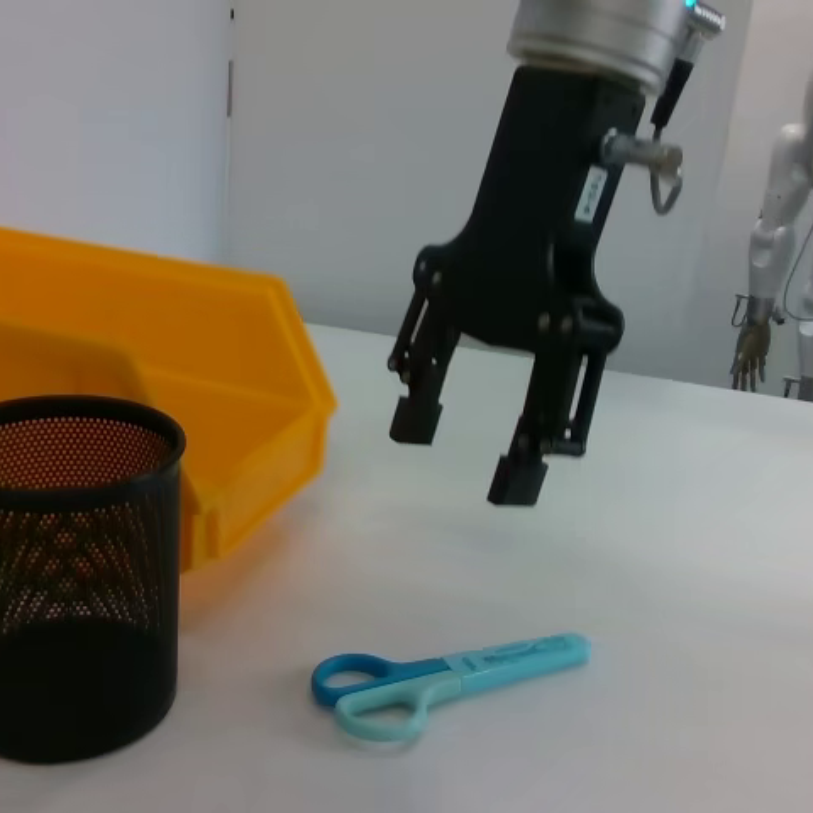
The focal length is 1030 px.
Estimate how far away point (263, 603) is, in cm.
45.5
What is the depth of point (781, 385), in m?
2.132
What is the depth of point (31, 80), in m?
0.597
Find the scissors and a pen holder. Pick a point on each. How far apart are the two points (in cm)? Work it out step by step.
Scissors: pixel (420, 685), depth ≈ 39.4 cm
Pen holder: pixel (82, 542), depth ≈ 32.6 cm
Gap in the image plane ≈ 12.7 cm
Depth gap = 39.4 − 32.6 = 6.8 cm
Straight-line distance = √(gap in the image plane² + depth gap²) = √(12.7² + 6.8²) = 14.4 cm
